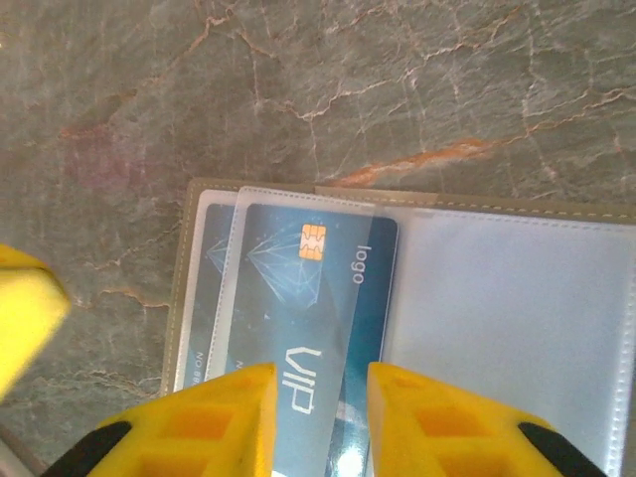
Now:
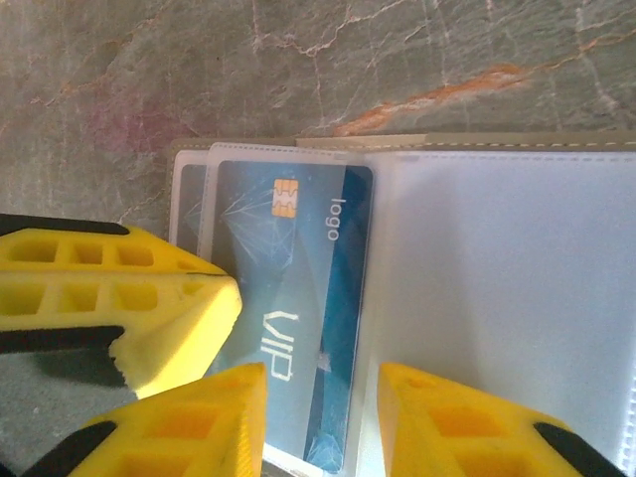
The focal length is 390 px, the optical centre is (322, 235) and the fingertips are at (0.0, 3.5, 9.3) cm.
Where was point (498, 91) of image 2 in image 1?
[465, 159]
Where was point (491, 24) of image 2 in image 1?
[458, 106]
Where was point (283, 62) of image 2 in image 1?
[282, 124]
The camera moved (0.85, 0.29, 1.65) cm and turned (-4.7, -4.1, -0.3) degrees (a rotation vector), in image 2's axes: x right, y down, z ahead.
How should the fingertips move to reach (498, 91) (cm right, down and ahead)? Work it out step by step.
Same point in image 1: (465, 159)
Lens distortion: small
With the camera's turn undone = (465, 159) rotated by (4.7, 4.1, 0.3) degrees = (501, 123)
Shift in y = 123 − 91 = 32 px
Pixels from centre = 123 − 235 = -112 px
Depth = (focal length × move down − pixels from centre × move ahead) / shift = (390 × 0.29 − (-112) × 1.65) / 32 = (113.1 − (-184.8)) / 32 = 297.9 / 32 = 9.3 cm
Right of the camera = (x − centre x) × depth / focal length = (498 − 322) × 9.3 / 390 = 4.2 cm
Down from the camera = (y − centre y) × depth / focal length = (91 − 235) × 9.3 / 390 = -3.4 cm
Offset = (right, down, depth) − fingertips = (4.2, -3.4, 9.3) − (0.0, 3.5, 9.3) = (4.2, -6.9, 0.0) cm
Between the fingers? no
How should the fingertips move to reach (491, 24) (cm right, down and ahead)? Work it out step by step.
Same point in image 1: (458, 106)
Lens distortion: small
With the camera's turn undone = (458, 106) rotated by (4.7, 4.1, 0.3) degrees = (496, 66)
Shift in y = 66 − 24 = 42 px
Pixels from centre = 66 − 235 = -169 px
Depth = (focal length × move down − pixels from centre × move ahead) / shift = (390 × 0.29 − (-169) × 1.65) / 42 = (113.1 − (-278.85)) / 42 = 391.95 / 42 = 9.3 cm
Right of the camera = (x − centre x) × depth / focal length = (491 − 322) × 9.3 / 390 = 4.0 cm
Down from the camera = (y − centre y) × depth / focal length = (24 − 235) × 9.3 / 390 = -5.0 cm
Offset = (right, down, depth) − fingertips = (4.0, -5.0, 9.3) − (0.0, 3.5, 9.3) = (4.0, -8.5, 0.0) cm
Between the fingers? no
